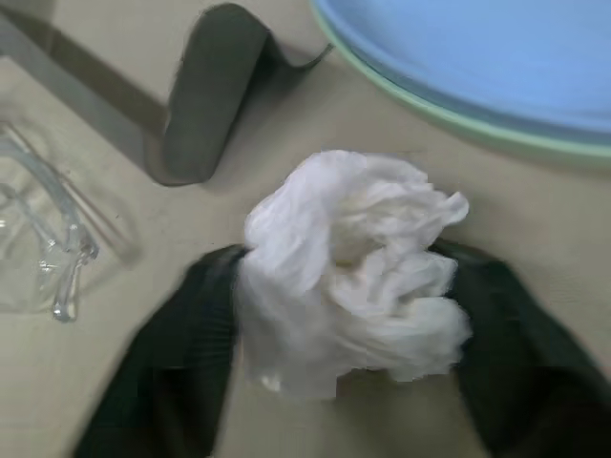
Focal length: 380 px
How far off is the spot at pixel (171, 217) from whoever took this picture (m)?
0.138 m
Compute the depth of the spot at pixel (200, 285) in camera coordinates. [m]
0.072 m
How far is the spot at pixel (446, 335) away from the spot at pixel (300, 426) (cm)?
4.6 cm
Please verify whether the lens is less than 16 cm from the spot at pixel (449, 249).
Yes
